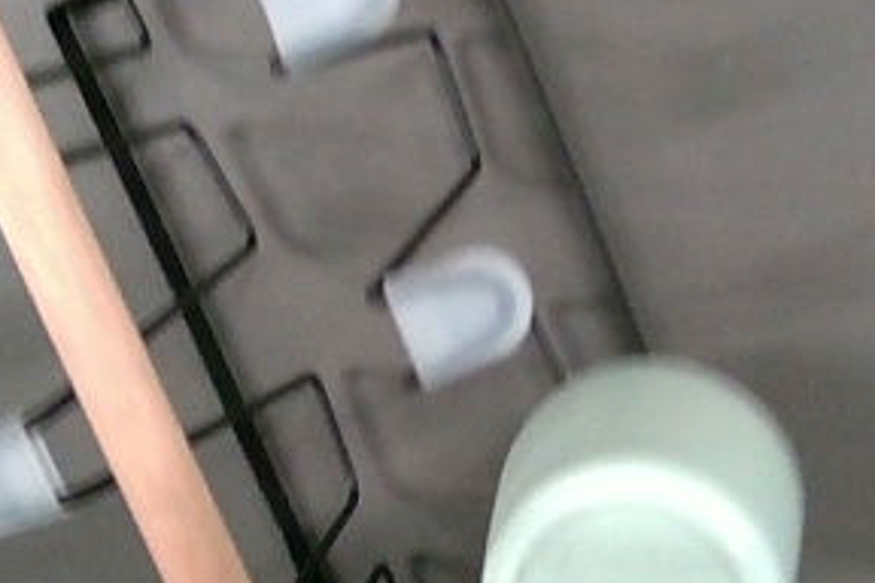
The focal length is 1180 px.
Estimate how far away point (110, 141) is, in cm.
36.7
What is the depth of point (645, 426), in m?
0.23
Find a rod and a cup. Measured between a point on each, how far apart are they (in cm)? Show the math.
Rod: at (59, 226), depth ≈ 19.4 cm
Cup: at (636, 560), depth ≈ 21.1 cm
Gap across the image ≈ 11.4 cm
Depth gap = 21.1 - 19.4 = 1.7 cm
Total distance = sqrt(gap across the image^2 + depth gap^2) = sqrt(11.4^2 + 1.7^2) = 11.5 cm
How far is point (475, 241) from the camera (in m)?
0.37
